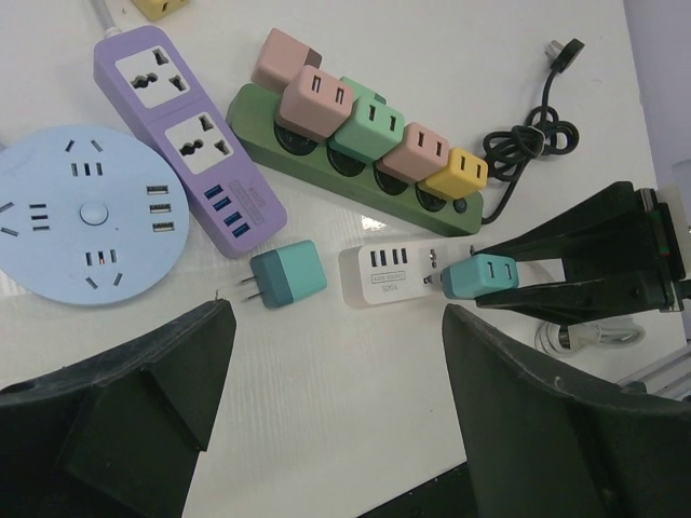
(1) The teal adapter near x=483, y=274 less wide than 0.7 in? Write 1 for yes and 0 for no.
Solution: 0
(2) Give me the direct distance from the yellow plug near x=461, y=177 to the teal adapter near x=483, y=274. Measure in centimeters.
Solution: 8.3 cm.
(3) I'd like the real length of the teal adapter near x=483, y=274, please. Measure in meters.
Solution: 0.057 m.
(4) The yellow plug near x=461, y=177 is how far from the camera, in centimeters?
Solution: 33.9 cm.
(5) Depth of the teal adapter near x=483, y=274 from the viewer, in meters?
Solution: 0.310 m.
